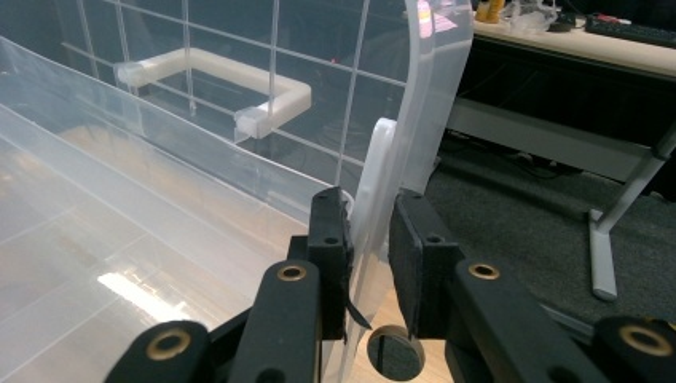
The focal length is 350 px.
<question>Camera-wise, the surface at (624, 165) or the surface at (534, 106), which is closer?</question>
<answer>surface at (624, 165)</answer>
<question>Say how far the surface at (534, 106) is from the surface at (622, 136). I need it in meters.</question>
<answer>0.33</answer>
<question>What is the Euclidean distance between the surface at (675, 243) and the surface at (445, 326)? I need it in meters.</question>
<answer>1.91</answer>
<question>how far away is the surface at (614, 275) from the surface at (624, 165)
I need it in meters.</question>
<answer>0.41</answer>
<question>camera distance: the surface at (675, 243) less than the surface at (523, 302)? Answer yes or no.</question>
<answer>no</answer>
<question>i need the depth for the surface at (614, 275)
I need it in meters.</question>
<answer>1.25</answer>
